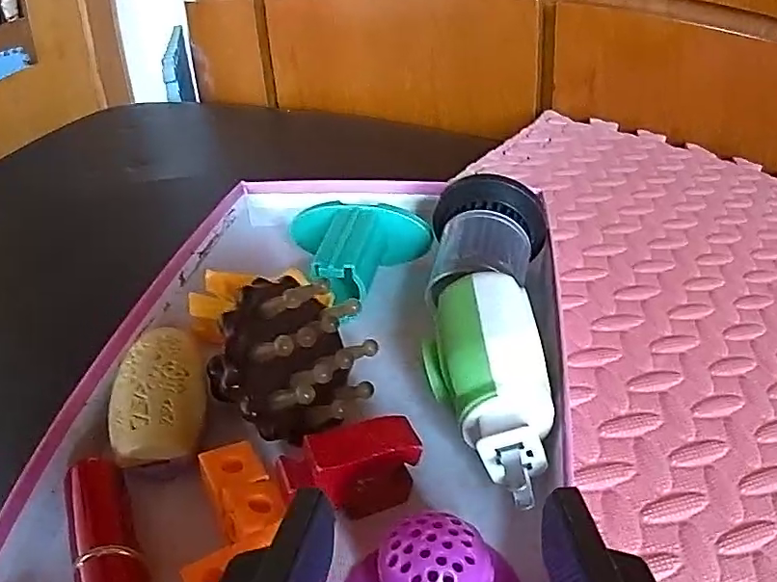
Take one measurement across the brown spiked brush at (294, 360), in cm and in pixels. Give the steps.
Actual size ≈ 5.9 cm
Endpoints: (273, 441), (316, 283)
Size in the image = √((316 - 273)² + (441 - 283)²) = 164 px
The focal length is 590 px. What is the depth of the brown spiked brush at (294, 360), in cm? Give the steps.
Distance from the camera = focal length × actual size / size in the image = 590 × 5.9 / 164 = 21.2 cm
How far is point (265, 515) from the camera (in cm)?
17.5
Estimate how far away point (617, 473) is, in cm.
21.5
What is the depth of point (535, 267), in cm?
27.3
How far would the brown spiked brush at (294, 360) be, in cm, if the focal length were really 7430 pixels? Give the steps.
Distance from the camera = focal length × actual size / size in the image = 7430 × 5.9 / 164 = 267.3 cm
